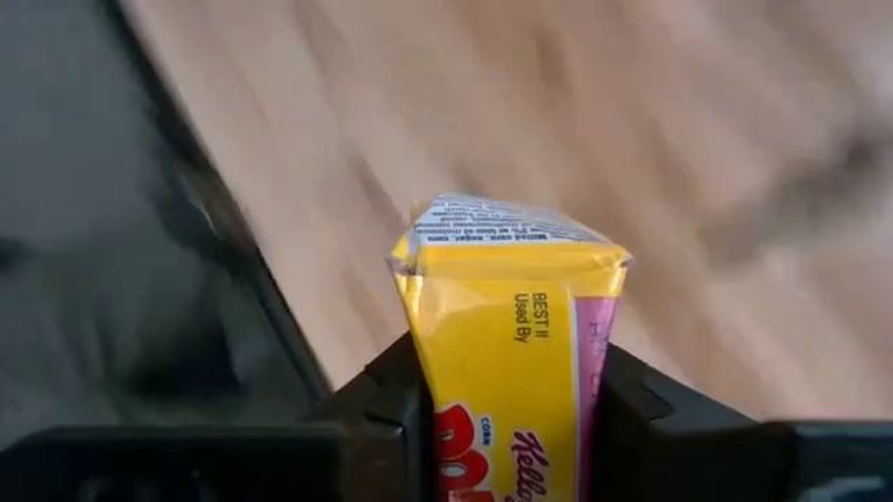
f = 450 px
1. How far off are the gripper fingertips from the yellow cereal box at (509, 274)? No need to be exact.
Approximately 0.04 m
